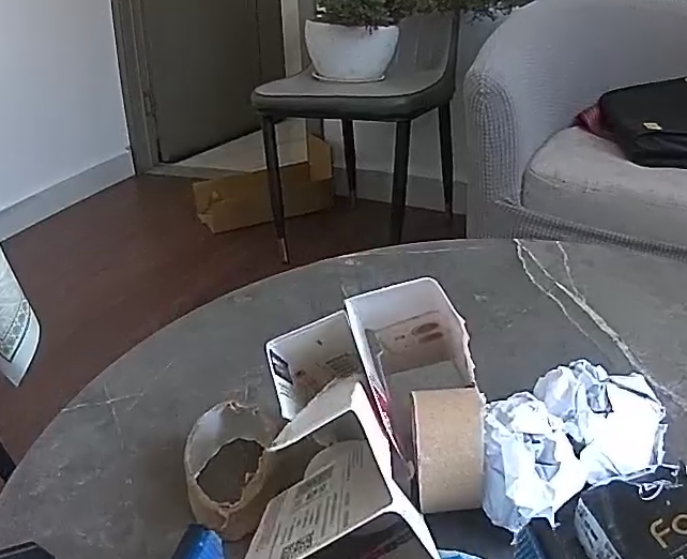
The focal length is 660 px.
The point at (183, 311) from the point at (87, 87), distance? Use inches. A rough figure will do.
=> 48
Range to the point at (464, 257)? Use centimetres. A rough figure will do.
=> 42
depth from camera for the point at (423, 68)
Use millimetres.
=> 1587
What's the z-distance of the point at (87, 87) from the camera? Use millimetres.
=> 2199
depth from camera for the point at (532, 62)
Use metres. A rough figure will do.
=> 1.10
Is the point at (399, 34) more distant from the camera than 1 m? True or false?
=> True.
